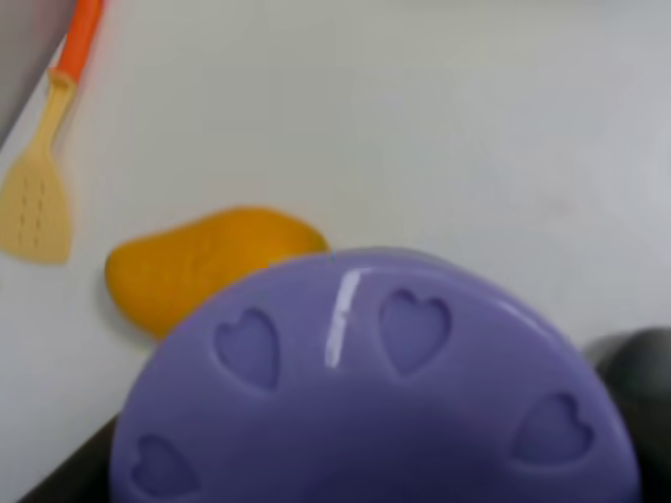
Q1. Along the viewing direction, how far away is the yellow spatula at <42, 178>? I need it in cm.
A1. 37.1 cm

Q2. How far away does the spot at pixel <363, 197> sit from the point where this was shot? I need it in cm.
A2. 35.0 cm

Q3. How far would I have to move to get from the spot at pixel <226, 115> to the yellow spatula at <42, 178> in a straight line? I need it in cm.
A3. 11.2 cm

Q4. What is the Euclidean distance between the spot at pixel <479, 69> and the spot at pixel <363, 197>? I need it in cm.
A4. 9.7 cm

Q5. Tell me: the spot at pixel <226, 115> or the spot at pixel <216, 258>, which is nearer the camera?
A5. the spot at pixel <216, 258>

